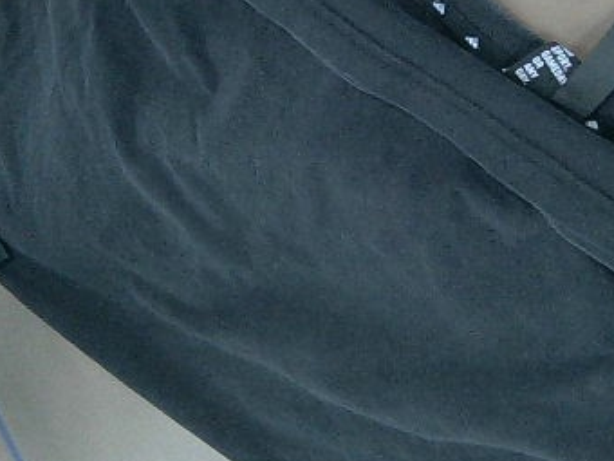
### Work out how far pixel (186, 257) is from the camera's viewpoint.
Close to 47.9 cm.

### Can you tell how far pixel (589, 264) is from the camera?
It's 34.6 cm away.

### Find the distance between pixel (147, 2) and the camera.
Somewhere near 42.0 cm.

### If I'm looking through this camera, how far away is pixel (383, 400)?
Maybe 43.9 cm.

